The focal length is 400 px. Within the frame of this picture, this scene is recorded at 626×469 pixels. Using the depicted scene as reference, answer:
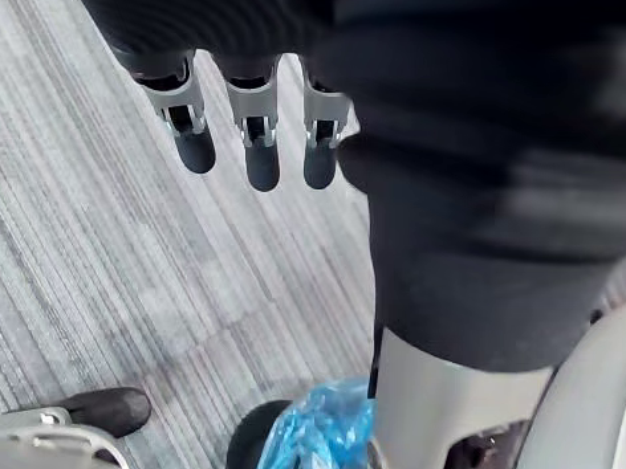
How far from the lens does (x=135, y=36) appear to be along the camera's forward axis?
0.08 m

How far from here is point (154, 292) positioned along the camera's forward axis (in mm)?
596

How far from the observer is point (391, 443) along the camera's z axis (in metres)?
0.09

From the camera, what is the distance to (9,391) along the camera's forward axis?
50.0 cm

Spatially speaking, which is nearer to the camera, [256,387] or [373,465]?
[373,465]

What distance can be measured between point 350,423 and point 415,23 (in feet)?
1.38

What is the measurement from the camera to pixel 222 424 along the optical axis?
59.6cm

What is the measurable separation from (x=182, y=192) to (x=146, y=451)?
0.37 metres

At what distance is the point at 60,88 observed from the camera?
0.60m

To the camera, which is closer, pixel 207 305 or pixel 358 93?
pixel 358 93

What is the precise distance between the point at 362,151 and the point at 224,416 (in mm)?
620

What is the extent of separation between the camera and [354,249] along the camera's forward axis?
77.2 cm

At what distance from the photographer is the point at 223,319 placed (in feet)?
2.07

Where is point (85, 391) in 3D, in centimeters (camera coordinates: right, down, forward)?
(-28.9, 20.1, 52.9)

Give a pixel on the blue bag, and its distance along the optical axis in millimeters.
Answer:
(300, 463), 372 millimeters

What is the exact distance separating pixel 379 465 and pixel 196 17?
105 mm

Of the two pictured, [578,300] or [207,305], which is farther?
[207,305]

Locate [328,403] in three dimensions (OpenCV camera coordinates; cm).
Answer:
(1.6, 17.0, 40.2)
